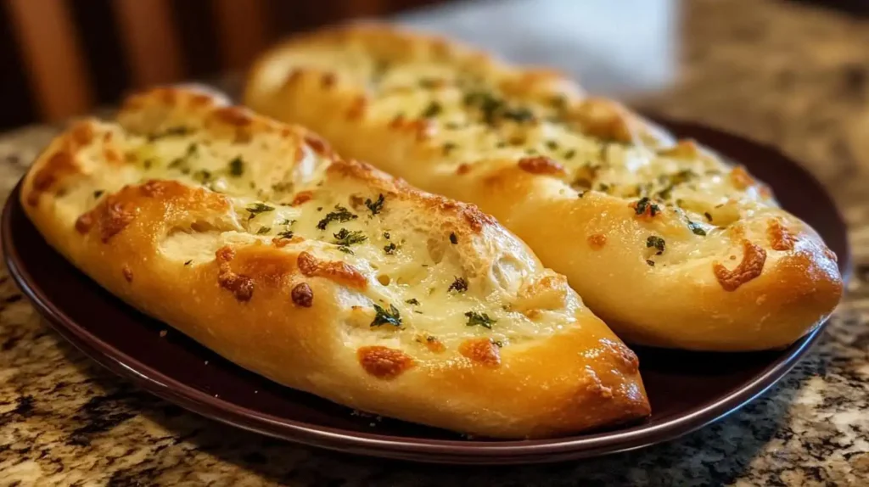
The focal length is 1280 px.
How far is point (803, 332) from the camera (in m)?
0.340
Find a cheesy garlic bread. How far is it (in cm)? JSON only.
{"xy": [566, 185], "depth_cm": 38.5}
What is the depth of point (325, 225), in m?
0.359
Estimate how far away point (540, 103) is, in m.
0.460
